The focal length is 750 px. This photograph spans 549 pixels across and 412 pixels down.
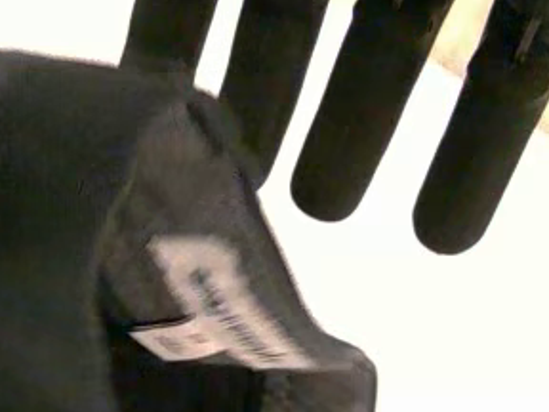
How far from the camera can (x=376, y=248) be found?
477mm

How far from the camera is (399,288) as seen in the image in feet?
1.487

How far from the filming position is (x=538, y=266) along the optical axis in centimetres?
50.8

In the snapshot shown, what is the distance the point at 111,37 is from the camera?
0.510 m

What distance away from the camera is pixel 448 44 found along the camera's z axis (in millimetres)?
706

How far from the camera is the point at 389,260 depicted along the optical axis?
0.472 metres
